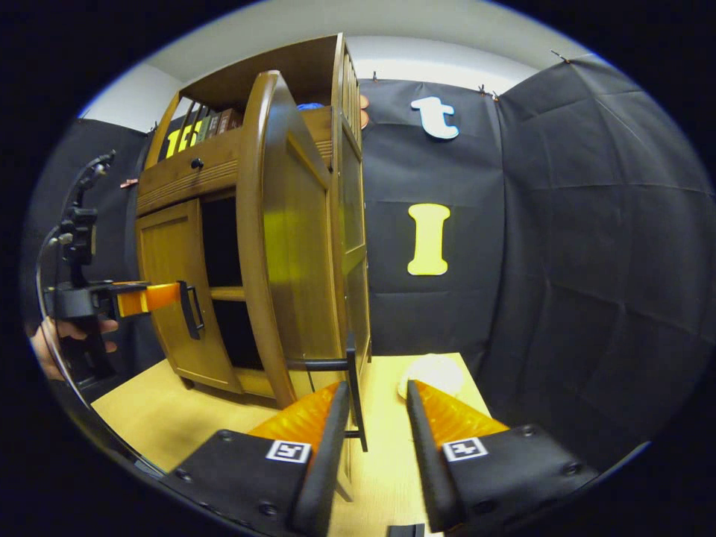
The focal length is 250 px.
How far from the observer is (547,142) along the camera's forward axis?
22.30 inches

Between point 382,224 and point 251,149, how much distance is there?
87.1 centimetres

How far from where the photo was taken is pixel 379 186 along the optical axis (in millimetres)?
910

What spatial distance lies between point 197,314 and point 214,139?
42.4 centimetres

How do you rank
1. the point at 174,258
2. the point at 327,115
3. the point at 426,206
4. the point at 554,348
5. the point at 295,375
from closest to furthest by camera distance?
the point at 295,375
the point at 327,115
the point at 174,258
the point at 554,348
the point at 426,206

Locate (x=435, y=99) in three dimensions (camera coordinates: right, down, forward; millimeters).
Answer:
(350, -923, 827)

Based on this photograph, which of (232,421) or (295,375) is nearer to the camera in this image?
(295,375)

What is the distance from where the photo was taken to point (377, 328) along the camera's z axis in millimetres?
1026

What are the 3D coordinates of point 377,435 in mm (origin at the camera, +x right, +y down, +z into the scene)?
(35, 429, 416)

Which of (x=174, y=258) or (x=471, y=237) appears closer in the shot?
(x=174, y=258)

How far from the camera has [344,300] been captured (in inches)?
16.00

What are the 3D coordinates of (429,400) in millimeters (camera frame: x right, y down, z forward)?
(36, 78, 102)

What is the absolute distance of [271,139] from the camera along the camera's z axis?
3.95 inches

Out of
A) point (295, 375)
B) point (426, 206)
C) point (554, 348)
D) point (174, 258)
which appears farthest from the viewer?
point (426, 206)

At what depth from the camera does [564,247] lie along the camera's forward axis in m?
0.593

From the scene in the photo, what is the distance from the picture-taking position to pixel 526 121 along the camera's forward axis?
650 millimetres

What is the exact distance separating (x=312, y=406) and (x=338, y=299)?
0.976ft

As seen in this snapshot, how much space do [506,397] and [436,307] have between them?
2.076 feet

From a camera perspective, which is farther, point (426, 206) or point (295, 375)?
point (426, 206)

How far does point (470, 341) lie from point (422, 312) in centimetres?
32.8

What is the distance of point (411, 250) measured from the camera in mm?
953

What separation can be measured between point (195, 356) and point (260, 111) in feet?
2.097

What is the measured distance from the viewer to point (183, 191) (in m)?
0.381
